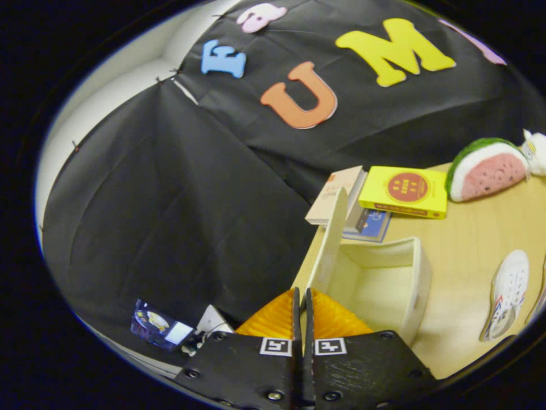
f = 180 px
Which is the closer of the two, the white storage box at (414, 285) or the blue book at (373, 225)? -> The white storage box.
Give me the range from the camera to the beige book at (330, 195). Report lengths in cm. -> 65.2 centimeters.
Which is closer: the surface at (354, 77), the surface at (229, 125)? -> The surface at (354, 77).
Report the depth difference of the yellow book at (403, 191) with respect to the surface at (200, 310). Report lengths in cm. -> -34.3 centimeters.
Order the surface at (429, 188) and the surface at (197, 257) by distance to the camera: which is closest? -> The surface at (429, 188).
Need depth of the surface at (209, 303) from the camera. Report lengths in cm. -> 79.6 centimeters.
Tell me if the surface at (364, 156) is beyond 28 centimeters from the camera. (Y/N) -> Y.
